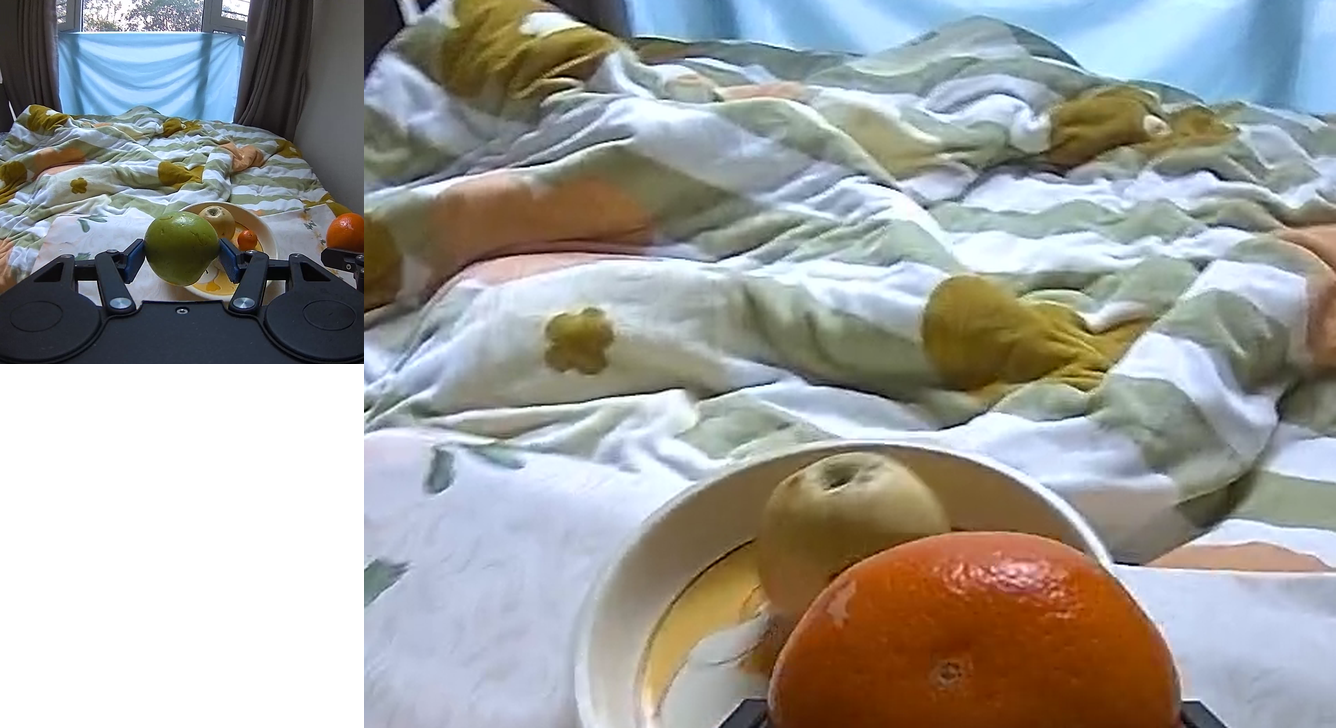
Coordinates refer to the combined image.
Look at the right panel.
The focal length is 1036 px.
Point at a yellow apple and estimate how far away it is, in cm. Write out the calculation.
Pixel: (850, 513)
Edge pixels: (758, 574), (914, 474)
Size in pixels = sqrt((914 - 758)^2 + (574 - 474)^2) = 185 px
Real size: about 6.4 cm
Depth = focal length * real size / size in pixels = 1036 * 6.4 / 185 = 35.8 cm
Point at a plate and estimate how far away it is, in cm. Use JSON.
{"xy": [617, 620], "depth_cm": 35.6}
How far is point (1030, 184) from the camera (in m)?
1.037
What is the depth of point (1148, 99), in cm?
116.8
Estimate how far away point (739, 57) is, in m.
1.291
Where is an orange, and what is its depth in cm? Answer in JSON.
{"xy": [975, 727], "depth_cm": 11.1}
